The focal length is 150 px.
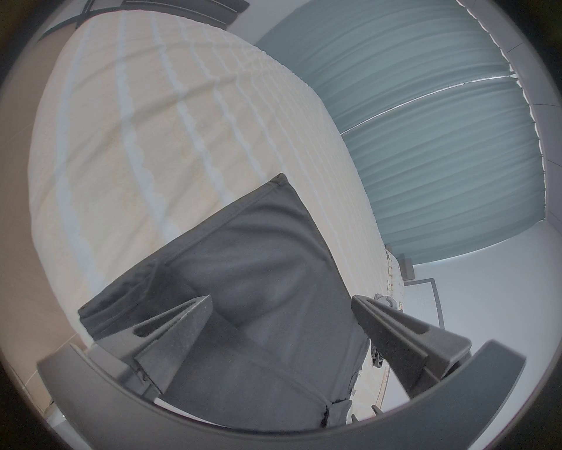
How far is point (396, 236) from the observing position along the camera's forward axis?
4.862ft

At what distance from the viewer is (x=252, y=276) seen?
0.543 feet

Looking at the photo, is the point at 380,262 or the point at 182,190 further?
the point at 380,262

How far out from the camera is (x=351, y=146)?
132.8 centimetres

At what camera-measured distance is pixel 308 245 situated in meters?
0.266

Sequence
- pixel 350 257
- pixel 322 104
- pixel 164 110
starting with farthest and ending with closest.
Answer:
pixel 322 104, pixel 350 257, pixel 164 110

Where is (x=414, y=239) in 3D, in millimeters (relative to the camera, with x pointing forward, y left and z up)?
(1371, -1525, -159)

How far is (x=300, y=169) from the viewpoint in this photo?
33.5 centimetres

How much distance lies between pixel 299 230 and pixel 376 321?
200 mm

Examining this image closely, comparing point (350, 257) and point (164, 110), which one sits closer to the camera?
point (164, 110)

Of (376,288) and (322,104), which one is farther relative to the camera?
(322,104)

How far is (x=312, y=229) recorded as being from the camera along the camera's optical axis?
28.6cm

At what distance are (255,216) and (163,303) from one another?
137 millimetres

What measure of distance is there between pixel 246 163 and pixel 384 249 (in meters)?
1.470

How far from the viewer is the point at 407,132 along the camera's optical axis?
99.4cm

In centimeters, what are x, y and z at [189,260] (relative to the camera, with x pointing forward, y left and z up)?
(12.2, 8.1, -3.1)

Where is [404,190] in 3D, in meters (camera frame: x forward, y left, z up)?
(1.242, -1.244, 0.348)

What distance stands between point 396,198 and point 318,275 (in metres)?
1.581

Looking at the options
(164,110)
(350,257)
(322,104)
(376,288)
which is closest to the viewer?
(164,110)

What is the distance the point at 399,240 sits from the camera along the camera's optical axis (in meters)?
1.481

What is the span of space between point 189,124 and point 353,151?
1587mm

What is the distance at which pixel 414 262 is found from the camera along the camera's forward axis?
1.469m

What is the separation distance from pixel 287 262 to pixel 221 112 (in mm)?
254
